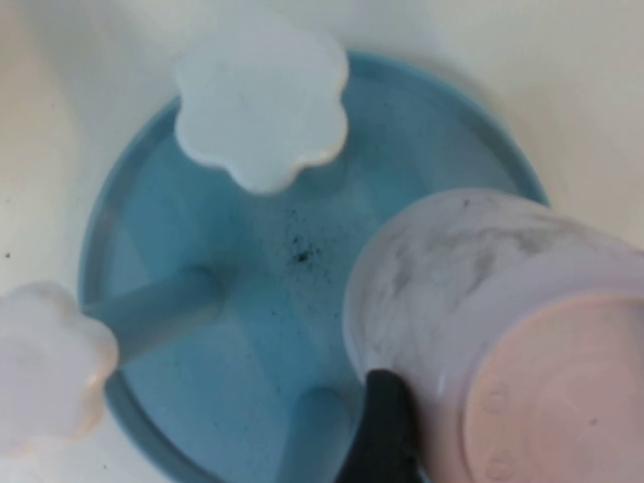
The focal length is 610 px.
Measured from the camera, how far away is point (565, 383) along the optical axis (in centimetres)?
9.6

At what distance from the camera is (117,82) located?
0.866 feet

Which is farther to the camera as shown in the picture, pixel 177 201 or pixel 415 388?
pixel 177 201

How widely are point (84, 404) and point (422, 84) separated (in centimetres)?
18.2

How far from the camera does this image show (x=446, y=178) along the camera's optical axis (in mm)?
246

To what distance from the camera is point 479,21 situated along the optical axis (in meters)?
0.249

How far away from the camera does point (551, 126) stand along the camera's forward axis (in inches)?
9.79

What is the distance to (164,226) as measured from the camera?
0.254m

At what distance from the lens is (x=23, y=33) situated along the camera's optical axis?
268mm

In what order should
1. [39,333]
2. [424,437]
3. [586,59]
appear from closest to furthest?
1. [424,437]
2. [39,333]
3. [586,59]

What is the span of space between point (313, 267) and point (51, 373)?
0.143 metres

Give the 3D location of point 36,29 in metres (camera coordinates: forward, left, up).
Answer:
(0.267, 0.123, 0.098)

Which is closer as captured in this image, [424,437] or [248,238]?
[424,437]

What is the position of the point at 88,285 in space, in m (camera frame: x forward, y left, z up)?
(0.260, 0.098, -0.013)

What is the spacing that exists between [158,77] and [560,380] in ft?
0.717

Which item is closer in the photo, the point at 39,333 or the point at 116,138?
the point at 39,333

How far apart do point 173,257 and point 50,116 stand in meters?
0.083

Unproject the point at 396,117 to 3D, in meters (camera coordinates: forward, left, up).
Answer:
(0.247, -0.031, 0.056)

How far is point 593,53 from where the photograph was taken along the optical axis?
24.7cm

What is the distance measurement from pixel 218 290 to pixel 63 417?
0.445 feet

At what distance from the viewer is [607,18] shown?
245 mm

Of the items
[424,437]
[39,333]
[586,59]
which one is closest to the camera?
[424,437]

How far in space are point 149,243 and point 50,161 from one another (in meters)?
0.059
